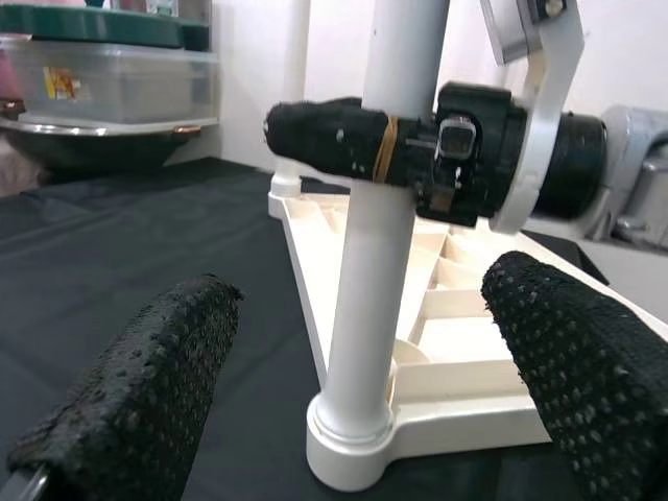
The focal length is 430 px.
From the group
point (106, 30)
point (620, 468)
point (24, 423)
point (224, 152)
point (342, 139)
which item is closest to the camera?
point (620, 468)

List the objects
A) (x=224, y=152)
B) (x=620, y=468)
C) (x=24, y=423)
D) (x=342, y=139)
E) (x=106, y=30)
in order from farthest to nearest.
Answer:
(x=224, y=152), (x=106, y=30), (x=24, y=423), (x=342, y=139), (x=620, y=468)

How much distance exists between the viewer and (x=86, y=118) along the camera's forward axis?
2.212ft

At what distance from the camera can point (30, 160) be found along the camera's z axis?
0.70 m

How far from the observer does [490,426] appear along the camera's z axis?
0.27 metres

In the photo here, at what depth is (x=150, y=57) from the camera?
653 mm

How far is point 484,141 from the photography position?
159mm

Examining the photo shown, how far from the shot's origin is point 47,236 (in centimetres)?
49.0

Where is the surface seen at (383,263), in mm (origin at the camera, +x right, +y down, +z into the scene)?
(21, 7, 195)

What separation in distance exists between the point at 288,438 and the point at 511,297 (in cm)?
21.4

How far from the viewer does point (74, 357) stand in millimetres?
310

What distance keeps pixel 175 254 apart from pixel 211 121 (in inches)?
16.95

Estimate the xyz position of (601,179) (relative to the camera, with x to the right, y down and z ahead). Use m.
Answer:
(0.102, -0.027, 0.162)

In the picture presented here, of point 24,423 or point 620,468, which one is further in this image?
point 24,423

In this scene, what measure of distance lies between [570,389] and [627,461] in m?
0.01

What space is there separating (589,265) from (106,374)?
0.69 metres

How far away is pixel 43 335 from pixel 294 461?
228 mm

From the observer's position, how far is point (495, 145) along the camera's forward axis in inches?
6.26

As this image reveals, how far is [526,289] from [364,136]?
9.3cm

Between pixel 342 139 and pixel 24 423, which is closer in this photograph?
pixel 342 139

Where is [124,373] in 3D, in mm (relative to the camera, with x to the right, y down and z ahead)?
(-31, 18, 61)

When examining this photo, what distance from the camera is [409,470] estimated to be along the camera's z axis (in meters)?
0.25

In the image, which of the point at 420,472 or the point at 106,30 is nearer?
the point at 420,472
